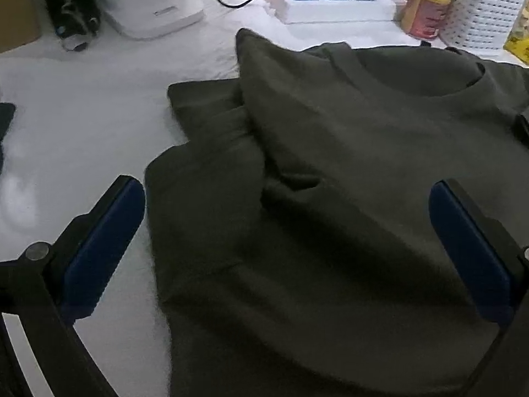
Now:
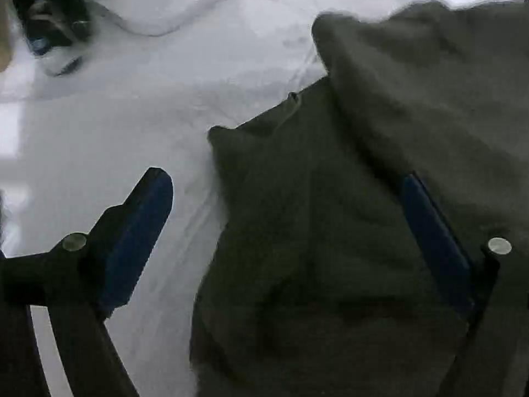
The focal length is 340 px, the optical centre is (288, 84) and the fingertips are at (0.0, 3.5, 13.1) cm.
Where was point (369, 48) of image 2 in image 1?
[269, 58]
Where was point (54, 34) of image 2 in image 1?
[73, 25]
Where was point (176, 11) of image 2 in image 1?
[156, 27]
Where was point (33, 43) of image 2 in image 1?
[56, 29]
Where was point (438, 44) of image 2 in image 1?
[334, 71]
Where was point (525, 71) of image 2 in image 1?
[407, 100]
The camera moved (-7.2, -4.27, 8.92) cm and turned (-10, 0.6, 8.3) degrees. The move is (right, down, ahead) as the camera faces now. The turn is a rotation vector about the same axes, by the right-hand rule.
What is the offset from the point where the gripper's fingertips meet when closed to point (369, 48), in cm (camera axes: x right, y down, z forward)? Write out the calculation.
Same point in image 1: (269, 58)
Lens distortion: small
With the camera's turn undone = (269, 58) rotated by (10, -0.6, -8.3) degrees = (257, 0)
Shift in x = 257 - 369 = -112 px
Pixels from centre = 257 - 288 = -31 px
Depth = (focal length × move right - pixels from centre × move ahead) / shift = (340 × (-7.2) - (-31) × 8.92) / (-112) = (-2448 - (-276.52)) / (-112) = -2171.48 / (-112) = 19.4 cm
Right of the camera ≈ 4.8 cm
Down from the camera ≈ -2.1 cm
From the fingertips = (right, down, depth) - fingertips = (4.8, -2.1, 19.4) - (0.0, 3.5, 13.1) = (4.8, -5.6, 6.3) cm
Between the fingers? no
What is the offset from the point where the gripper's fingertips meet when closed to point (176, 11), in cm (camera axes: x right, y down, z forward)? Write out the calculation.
Same point in image 1: (156, 27)
Lens distortion: too large to triangulate
Depth ≈ 21.3 cm
Right of the camera ≈ -7.4 cm
Down from the camera ≈ -4.8 cm
From the fingertips = (right, down, depth) - fingertips = (-7.4, -4.8, 21.3) - (0.0, 3.5, 13.1) = (-7.4, -8.3, 8.2) cm
Between the fingers? no
